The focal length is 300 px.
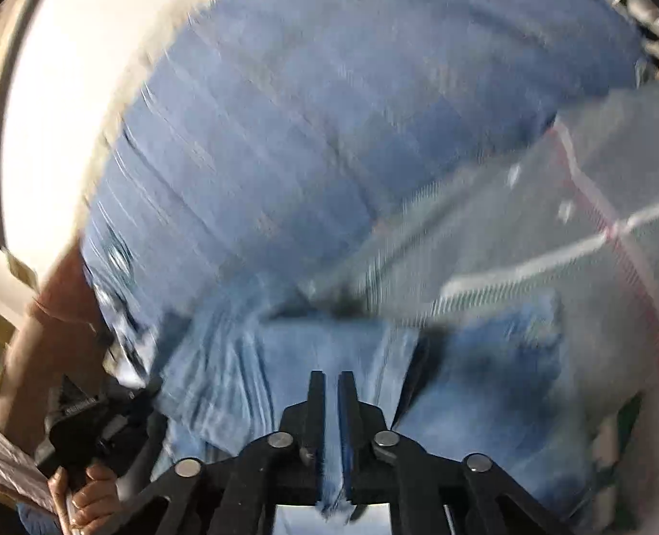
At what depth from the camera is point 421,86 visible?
27.3 cm

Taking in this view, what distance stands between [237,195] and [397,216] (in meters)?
0.238

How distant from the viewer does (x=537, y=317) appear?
0.137 meters

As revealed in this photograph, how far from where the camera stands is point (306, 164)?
1.190ft

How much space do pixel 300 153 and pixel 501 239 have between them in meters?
0.264

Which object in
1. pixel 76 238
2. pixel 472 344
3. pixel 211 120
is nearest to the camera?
pixel 472 344

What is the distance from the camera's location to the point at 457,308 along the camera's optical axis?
7.18 inches

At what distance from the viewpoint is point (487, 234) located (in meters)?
0.196

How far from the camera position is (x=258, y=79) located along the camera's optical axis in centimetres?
32.2

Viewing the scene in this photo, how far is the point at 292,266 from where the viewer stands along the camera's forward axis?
1.509ft

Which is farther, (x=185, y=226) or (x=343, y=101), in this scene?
(x=185, y=226)

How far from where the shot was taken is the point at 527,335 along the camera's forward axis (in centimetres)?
13.7

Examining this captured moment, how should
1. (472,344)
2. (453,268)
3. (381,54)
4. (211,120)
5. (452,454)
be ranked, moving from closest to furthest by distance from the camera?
(452,454)
(472,344)
(453,268)
(381,54)
(211,120)

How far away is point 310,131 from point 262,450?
0.349 metres

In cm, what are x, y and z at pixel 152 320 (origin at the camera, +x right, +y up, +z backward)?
(-44.1, -12.0, -63.8)

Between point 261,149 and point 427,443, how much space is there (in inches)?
14.77

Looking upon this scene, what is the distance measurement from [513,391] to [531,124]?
0.293m

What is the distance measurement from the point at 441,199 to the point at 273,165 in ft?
0.725

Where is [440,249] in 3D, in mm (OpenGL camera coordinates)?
(89, 16, -229)

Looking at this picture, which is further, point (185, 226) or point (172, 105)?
point (185, 226)

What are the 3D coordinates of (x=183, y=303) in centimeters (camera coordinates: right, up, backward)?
(-30.6, -6.8, -56.8)

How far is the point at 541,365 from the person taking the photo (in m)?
0.122

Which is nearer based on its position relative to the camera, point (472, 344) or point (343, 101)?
point (472, 344)
